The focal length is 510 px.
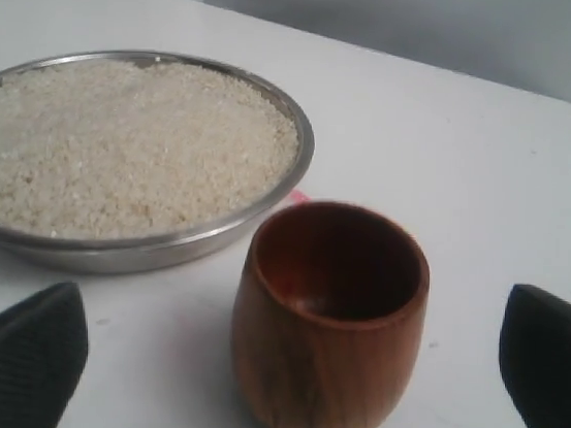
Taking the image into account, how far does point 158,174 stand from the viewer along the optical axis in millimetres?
282

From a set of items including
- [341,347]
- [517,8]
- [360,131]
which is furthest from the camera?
[517,8]

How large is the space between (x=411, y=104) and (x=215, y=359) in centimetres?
32.4

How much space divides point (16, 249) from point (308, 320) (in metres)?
0.16

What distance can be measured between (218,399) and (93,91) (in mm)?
243

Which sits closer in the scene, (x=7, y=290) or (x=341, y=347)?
(x=341, y=347)

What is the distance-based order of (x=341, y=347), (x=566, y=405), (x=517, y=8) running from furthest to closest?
(x=517, y=8), (x=341, y=347), (x=566, y=405)

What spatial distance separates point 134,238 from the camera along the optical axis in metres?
0.24

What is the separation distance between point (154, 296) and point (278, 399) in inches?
4.21

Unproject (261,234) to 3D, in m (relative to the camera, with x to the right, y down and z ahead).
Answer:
(-0.009, 0.008, 0.192)

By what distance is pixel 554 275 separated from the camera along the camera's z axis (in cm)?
30.9

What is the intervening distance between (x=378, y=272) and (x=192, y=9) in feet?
1.66

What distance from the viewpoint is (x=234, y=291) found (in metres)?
0.27

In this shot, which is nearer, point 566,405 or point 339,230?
point 566,405

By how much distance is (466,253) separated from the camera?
12.51 inches

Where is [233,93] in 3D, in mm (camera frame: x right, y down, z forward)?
(-40, -93, 391)

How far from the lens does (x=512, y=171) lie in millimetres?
397

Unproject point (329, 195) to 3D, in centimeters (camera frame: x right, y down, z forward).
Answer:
(3.1, -1.3, 35.0)

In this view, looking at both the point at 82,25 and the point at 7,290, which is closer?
the point at 7,290

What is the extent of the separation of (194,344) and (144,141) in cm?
12.0

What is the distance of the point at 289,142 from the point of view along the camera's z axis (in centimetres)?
34.0

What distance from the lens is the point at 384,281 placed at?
213 millimetres

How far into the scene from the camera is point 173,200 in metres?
0.28
